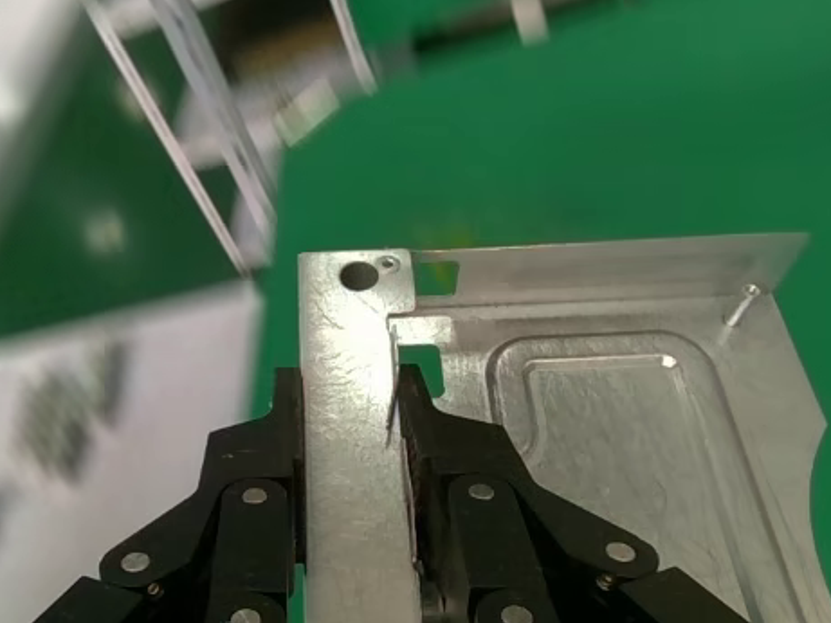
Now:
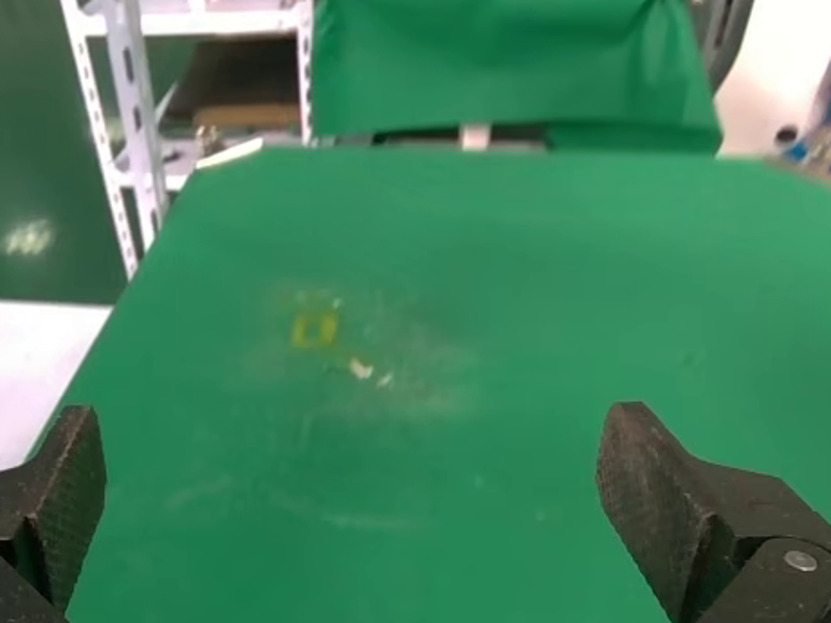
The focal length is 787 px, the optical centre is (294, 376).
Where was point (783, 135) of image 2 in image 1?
out of view
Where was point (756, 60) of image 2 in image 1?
out of view
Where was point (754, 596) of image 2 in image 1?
on the gripper
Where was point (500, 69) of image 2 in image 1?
out of view
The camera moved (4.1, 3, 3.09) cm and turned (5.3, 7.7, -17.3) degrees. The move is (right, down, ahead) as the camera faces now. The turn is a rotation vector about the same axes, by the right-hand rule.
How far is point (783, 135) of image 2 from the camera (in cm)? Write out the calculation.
In image 1: out of view, so can't triangulate
Depth by eye ≈ 183.4 cm
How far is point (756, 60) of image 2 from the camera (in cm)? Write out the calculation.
In image 1: out of view, so can't triangulate
Depth by eye ≈ 177.8 cm
